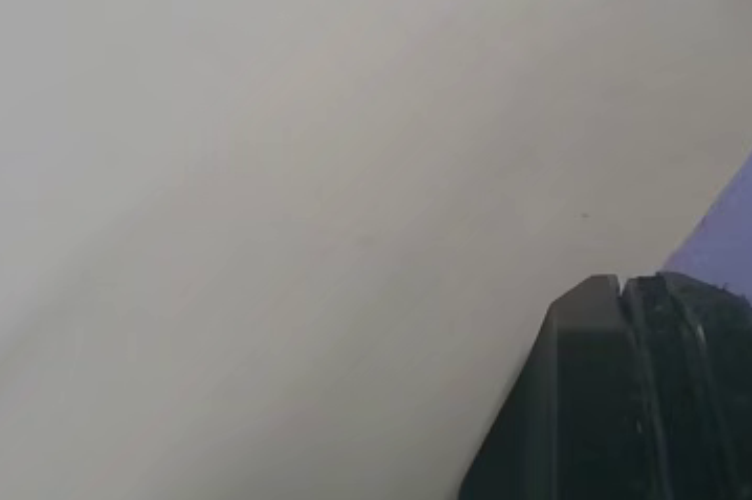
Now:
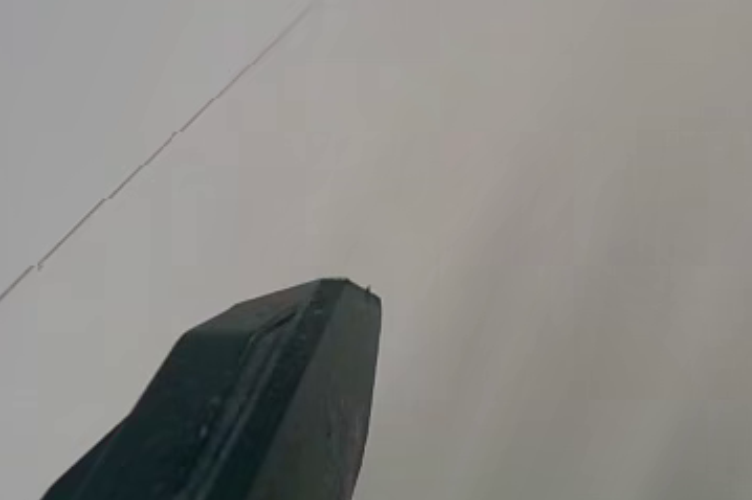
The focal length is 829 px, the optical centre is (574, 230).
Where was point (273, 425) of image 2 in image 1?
on the gripper
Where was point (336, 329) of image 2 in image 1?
on the gripper
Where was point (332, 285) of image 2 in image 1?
on the gripper
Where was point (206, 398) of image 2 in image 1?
on the gripper
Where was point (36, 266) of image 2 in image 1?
out of view
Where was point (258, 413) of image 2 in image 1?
on the gripper
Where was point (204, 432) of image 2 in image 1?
on the gripper
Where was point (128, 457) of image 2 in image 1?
on the gripper
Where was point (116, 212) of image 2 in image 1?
out of view
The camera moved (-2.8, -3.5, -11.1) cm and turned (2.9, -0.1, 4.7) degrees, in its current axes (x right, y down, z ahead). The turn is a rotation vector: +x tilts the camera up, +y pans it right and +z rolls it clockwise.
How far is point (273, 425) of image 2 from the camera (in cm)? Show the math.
Same point in image 1: it moves with the camera, so can't triangulate
Depth ≈ 6.4 cm
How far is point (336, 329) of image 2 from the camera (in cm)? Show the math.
Same point in image 1: it moves with the camera, so can't triangulate
Depth ≈ 8.1 cm
